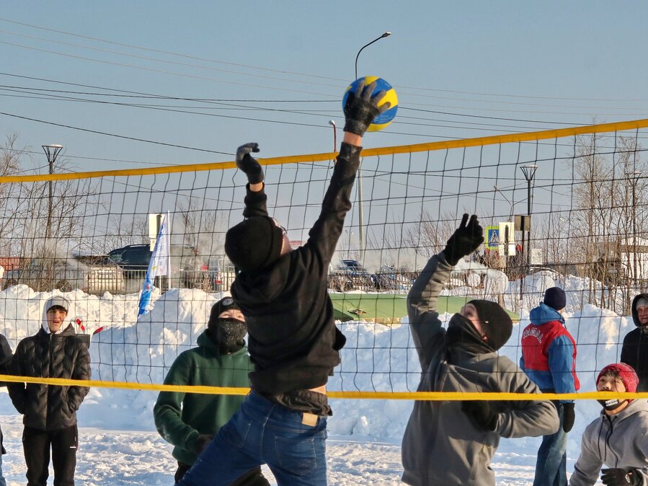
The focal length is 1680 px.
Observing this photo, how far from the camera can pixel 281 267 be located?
6.72 metres

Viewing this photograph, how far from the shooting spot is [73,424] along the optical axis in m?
12.2

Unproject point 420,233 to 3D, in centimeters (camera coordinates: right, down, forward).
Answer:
(61, -6, 1069)

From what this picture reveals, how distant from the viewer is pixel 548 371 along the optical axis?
498 inches

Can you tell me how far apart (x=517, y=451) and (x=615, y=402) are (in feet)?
23.9

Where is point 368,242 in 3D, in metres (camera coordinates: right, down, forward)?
(0.30, 0.00, 11.14)

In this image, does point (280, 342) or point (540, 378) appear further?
point (540, 378)

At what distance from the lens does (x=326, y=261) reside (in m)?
6.98

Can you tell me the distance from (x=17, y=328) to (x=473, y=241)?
2008 cm

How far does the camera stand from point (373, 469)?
1524cm

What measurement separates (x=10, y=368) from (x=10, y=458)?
4.26 meters

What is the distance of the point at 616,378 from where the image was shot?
31.8 feet

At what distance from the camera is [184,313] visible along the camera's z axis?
25.8 m

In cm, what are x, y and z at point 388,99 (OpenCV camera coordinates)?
(33, -73, 856)

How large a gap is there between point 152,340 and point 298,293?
56.4 ft

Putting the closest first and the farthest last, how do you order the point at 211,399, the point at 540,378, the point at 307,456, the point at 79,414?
the point at 307,456 → the point at 211,399 → the point at 540,378 → the point at 79,414

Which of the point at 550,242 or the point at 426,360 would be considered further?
the point at 550,242

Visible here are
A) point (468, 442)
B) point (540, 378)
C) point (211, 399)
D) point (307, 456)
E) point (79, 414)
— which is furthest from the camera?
point (79, 414)

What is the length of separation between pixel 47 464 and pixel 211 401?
243 centimetres

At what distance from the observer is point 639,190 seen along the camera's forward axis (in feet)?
36.9

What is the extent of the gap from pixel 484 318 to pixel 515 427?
26.8 inches

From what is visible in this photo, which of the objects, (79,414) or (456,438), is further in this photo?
(79,414)

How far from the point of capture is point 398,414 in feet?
62.1
